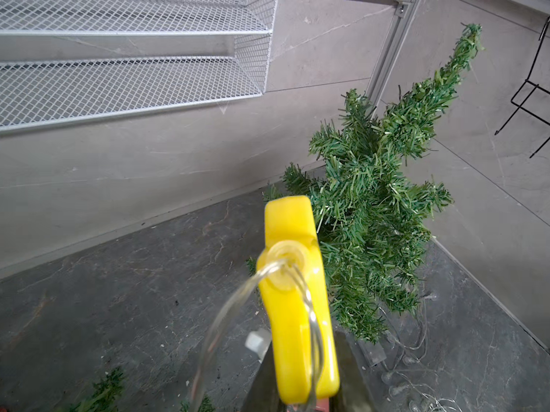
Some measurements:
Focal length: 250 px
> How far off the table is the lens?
about 46.9 centimetres
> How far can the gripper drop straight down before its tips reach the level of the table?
about 36.7 centimetres
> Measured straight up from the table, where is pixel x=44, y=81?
about 28.4 centimetres
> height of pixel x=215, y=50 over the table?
about 29.5 centimetres
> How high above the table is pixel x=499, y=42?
about 39.2 centimetres
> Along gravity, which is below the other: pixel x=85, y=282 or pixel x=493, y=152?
pixel x=85, y=282
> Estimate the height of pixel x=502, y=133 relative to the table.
about 26.8 centimetres
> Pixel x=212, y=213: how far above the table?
about 0.0 centimetres
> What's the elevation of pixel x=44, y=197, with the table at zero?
about 10.2 centimetres
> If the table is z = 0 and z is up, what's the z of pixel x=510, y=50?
about 38.8 centimetres
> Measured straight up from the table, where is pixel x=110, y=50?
about 29.9 centimetres
